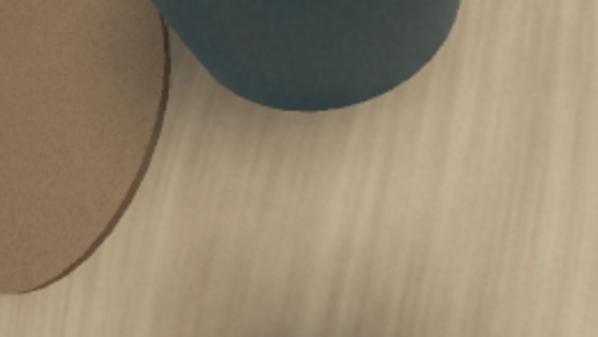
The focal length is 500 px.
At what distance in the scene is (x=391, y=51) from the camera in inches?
3.71

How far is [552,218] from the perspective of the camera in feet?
0.33

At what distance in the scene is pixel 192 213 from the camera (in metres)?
0.12

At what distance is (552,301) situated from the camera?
96 millimetres

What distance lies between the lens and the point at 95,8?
0.13m

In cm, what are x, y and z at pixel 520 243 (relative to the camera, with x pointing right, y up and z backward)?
(4.8, -1.6, -10.1)

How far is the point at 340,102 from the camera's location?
0.11 m

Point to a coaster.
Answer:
(38, 123)

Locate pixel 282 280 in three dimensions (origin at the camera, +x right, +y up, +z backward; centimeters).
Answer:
(-0.4, -2.5, -10.8)

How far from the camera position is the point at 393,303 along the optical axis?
0.10 metres

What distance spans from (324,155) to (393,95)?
21 millimetres

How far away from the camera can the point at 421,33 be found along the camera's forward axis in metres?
0.09
